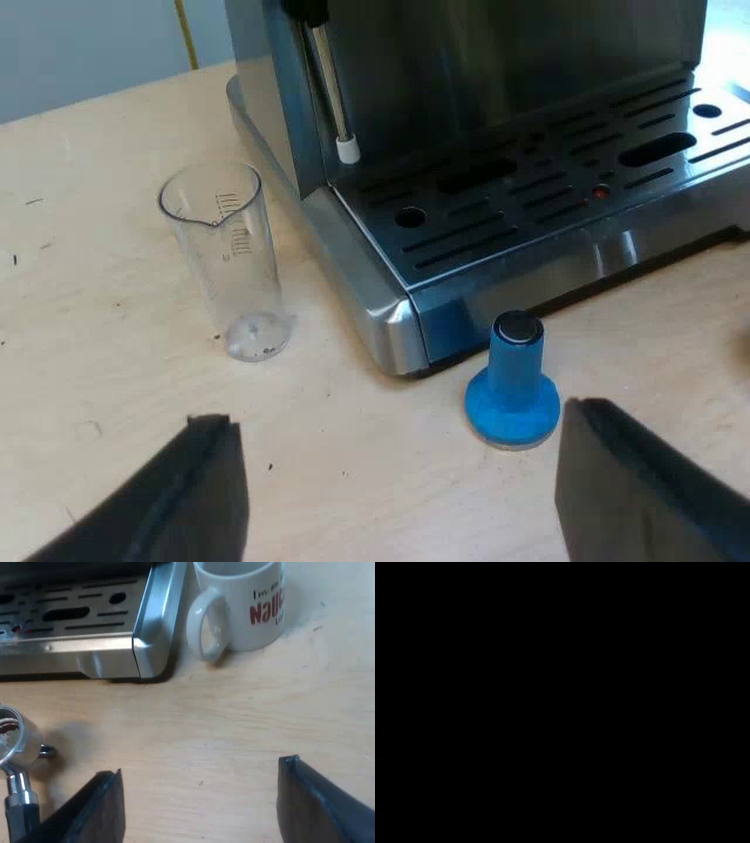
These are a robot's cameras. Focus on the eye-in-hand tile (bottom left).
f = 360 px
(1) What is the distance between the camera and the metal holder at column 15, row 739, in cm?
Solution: 32 cm
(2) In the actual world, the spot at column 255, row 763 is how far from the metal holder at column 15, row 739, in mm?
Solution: 212 mm
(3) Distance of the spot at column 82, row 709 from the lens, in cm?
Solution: 38 cm
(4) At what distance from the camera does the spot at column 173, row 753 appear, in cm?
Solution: 33 cm
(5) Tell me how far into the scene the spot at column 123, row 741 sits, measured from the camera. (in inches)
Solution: 14 in
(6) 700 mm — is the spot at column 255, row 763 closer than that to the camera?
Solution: yep
